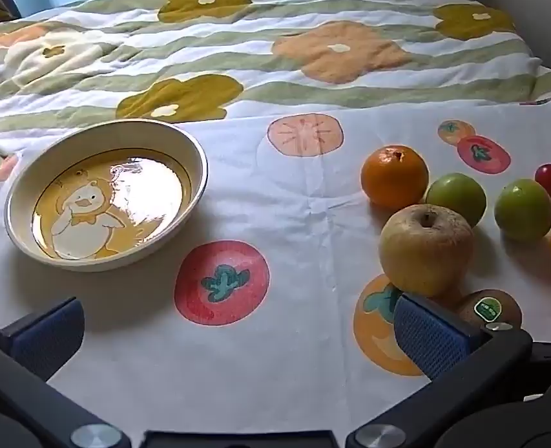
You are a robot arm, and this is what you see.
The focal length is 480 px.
Of pixel (117, 364) and pixel (337, 260), is the latter farther from the camera?
[A] No
[B] Yes
B
Out of pixel (83, 167) and pixel (57, 68), which one is the farther away?
[A] pixel (83, 167)
[B] pixel (57, 68)
B
how far is pixel (337, 260) from pixel (365, 204) in real life
[A] 1.5 cm
[B] 3.3 cm
[C] 6.9 cm
C
Pixel (61, 412) vs pixel (365, 204), which is nearer the lens?
[A] pixel (61, 412)
[B] pixel (365, 204)
A
Could you estimate how far pixel (28, 64) is from the camera?
[A] 62.1 cm
[B] 22.9 cm
[C] 37.7 cm
[D] 102.3 cm
D
